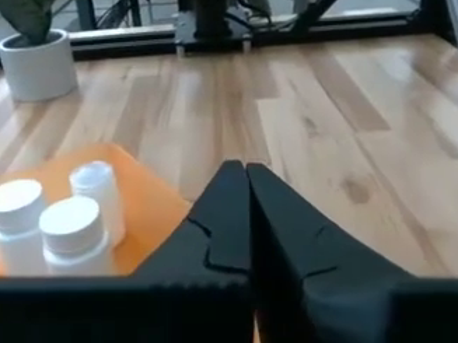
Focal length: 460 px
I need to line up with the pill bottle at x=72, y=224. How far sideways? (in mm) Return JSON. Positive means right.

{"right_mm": -85}

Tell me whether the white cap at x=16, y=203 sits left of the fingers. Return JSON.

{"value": true}

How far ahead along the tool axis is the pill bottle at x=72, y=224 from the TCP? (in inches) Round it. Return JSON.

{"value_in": 5}

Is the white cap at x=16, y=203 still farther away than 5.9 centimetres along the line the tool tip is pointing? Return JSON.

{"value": true}

